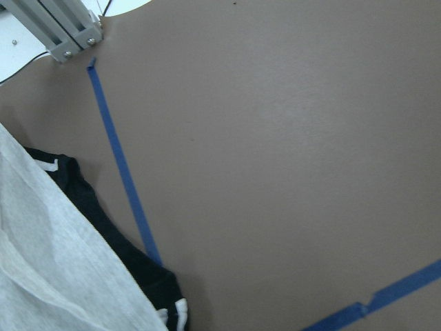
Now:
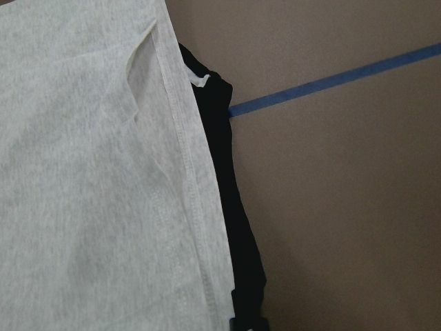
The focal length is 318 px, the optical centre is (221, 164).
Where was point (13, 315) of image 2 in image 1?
out of view
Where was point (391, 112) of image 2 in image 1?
out of view
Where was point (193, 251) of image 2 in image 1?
out of view
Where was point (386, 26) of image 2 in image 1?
out of view
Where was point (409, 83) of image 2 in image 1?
out of view
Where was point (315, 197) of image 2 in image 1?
out of view
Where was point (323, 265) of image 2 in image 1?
out of view
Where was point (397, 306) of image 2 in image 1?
out of view
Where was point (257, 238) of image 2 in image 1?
out of view
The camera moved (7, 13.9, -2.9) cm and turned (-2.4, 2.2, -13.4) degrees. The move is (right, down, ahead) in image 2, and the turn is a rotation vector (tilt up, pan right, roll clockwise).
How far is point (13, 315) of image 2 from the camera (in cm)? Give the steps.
Same point in image 1: out of view, so can't triangulate
Depth by eye ≈ 21.1 cm
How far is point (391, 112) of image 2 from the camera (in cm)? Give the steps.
Same point in image 1: out of view, so can't triangulate
Depth by eye ≈ 24.2 cm
